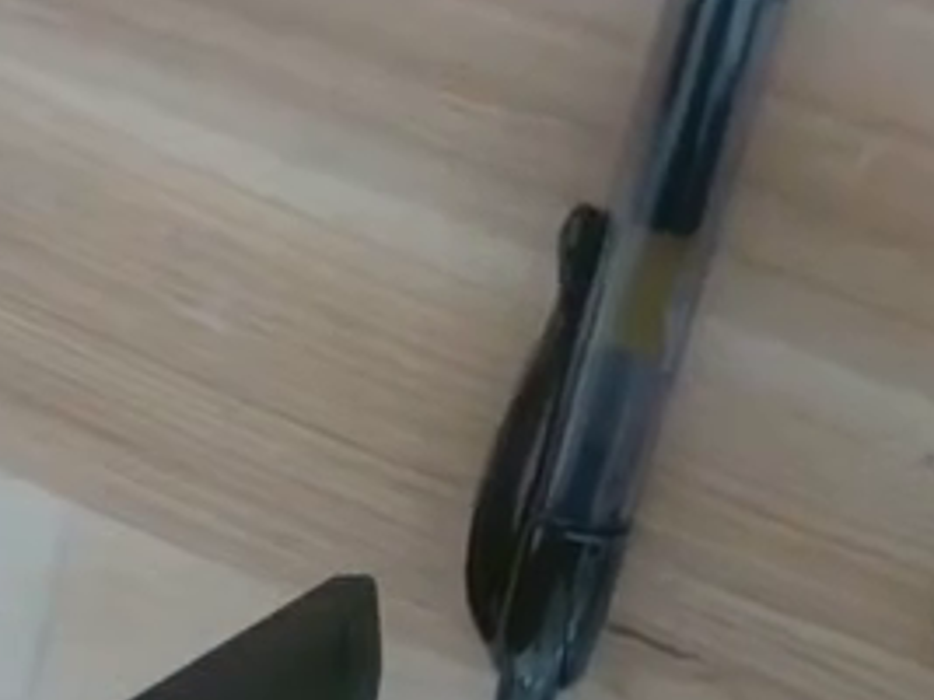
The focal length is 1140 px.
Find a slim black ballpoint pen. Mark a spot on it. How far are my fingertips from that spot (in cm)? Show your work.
Where the fingertips would meet: at (666, 607), depth: about 10.9 cm
Slim black ballpoint pen: at (564, 481), depth: about 9.7 cm
Forward = object depth - fingertip depth = 9.7 - 10.9 = -1.2 cm
Right of the fingertips: about -1.0 cm
Down from the fingertips: about -1.3 cm
Distance = sqrt(forward^2 + right^2 + down^2) = sqrt((-1.2)^2 + (-1.0)^2 + (-1.3)^2) = 2.0 cm
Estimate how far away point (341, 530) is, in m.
0.108
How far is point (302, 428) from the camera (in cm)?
10.6
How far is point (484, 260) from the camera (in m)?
0.099
